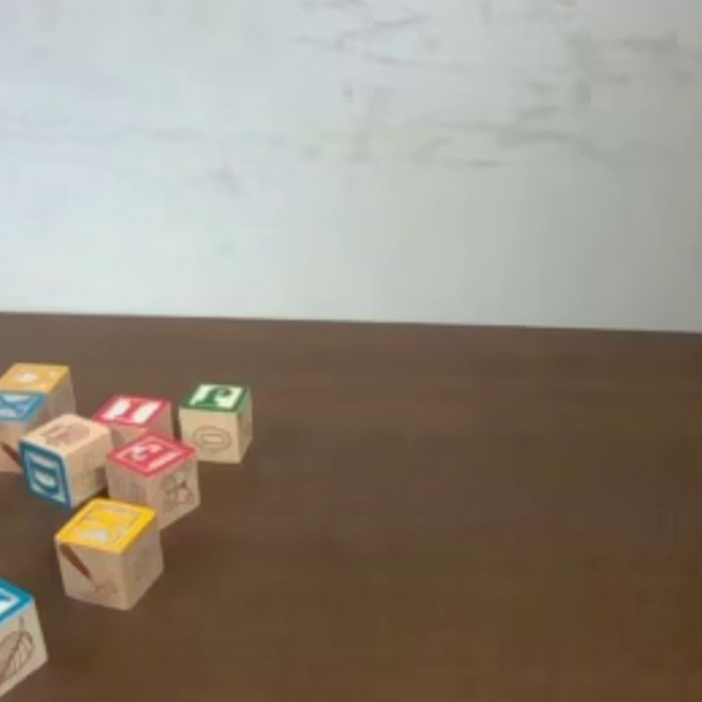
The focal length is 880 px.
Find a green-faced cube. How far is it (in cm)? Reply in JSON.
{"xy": [215, 413], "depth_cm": 44.2}
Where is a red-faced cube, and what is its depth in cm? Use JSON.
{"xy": [155, 478], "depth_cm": 39.3}
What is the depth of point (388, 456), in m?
0.47
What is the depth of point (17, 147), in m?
0.56
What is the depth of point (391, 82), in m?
0.55
